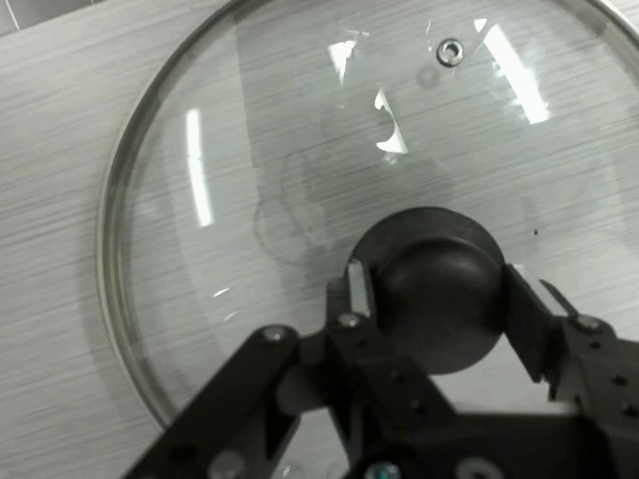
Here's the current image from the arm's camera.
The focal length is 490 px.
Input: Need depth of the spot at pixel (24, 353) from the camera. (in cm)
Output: 23.5
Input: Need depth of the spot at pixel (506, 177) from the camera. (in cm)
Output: 20.3
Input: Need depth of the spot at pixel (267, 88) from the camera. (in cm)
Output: 20.3
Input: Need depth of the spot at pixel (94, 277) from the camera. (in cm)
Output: 22.7
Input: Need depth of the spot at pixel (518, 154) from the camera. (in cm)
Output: 20.0
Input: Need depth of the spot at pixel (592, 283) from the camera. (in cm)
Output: 20.9
